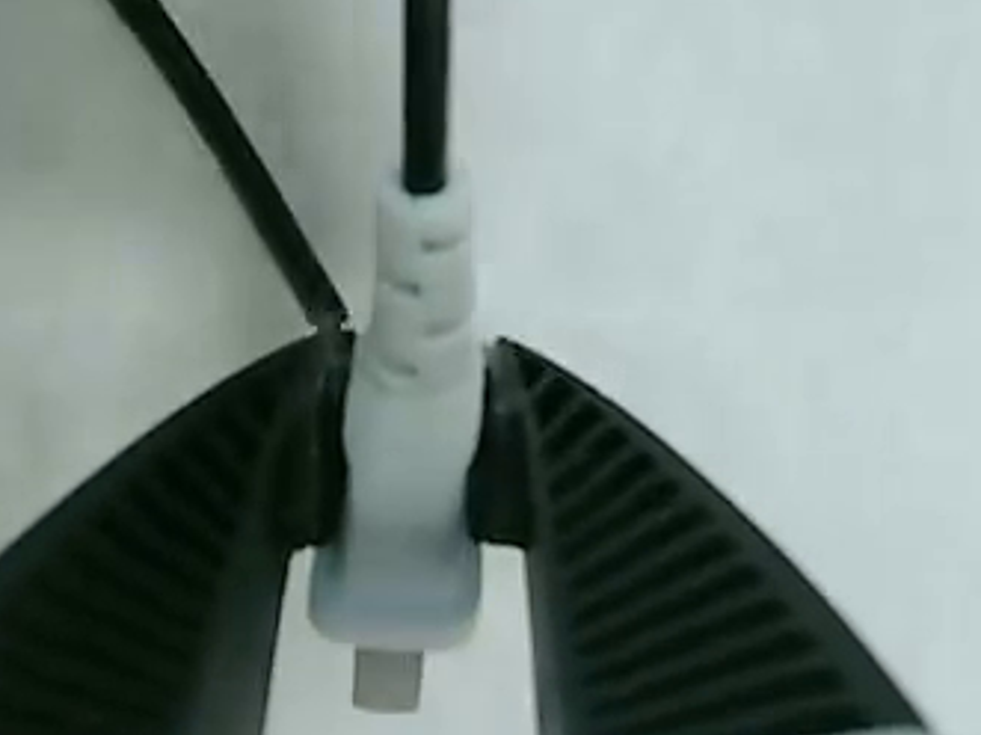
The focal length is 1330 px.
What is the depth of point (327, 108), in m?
0.128
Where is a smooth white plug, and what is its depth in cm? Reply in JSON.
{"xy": [398, 585], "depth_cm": 12.6}
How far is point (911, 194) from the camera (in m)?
0.130
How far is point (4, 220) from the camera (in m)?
0.136
